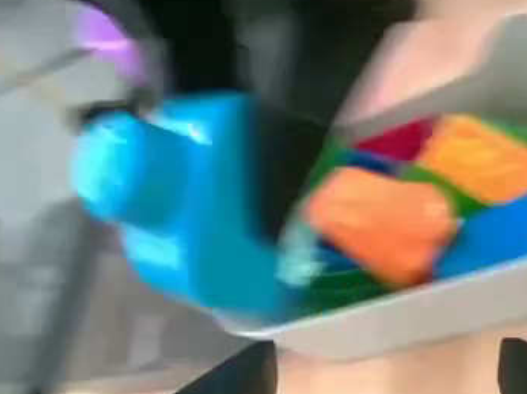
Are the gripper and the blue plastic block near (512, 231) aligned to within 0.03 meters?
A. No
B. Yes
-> A
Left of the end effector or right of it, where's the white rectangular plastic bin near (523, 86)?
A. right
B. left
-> A
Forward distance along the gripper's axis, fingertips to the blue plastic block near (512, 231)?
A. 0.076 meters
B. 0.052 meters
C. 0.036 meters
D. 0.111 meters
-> D
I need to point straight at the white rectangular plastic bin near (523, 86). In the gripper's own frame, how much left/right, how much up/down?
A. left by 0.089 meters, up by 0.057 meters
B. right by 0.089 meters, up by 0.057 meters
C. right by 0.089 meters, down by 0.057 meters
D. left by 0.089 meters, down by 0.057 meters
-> B
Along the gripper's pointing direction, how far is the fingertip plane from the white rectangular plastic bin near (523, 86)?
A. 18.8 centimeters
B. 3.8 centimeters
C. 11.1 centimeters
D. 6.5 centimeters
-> A
